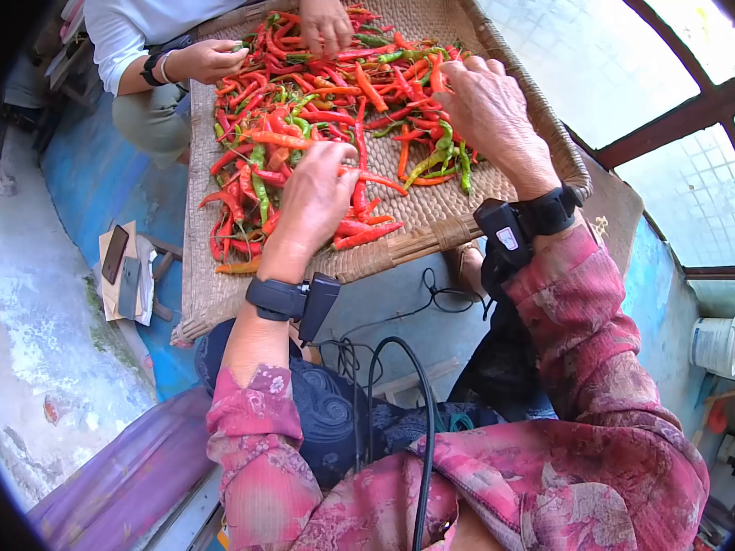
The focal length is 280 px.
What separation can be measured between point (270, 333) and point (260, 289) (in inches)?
1.62

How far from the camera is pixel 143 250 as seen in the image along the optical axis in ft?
1.902

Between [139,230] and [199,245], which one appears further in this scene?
[139,230]

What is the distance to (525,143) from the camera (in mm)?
195

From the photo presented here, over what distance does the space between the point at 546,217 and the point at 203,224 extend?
46.5cm

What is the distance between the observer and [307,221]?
0.820ft

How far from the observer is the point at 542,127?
1.019ft

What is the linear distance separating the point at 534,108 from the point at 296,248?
38.7cm

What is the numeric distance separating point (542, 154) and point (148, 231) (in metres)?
1.093

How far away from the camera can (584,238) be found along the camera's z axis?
0.649ft

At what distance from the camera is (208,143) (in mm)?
403

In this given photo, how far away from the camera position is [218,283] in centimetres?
38.4

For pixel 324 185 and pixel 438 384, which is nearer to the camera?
pixel 324 185

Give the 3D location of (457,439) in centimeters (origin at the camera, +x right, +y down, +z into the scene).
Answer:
(9.7, 18.3, 26.3)

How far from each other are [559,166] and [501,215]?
0.683 feet

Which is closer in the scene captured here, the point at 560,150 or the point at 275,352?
the point at 275,352

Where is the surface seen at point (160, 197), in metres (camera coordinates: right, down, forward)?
(-0.725, -0.273, 0.758)

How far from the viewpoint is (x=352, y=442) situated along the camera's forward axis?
0.342m

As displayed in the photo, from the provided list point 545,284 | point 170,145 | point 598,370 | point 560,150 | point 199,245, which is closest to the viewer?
point 598,370

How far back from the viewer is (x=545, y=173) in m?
0.196

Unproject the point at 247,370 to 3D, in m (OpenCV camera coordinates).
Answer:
(-0.110, 0.085, 0.230)

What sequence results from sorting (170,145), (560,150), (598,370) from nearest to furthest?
(598,370) → (560,150) → (170,145)

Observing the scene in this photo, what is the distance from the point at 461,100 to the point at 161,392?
86.7cm
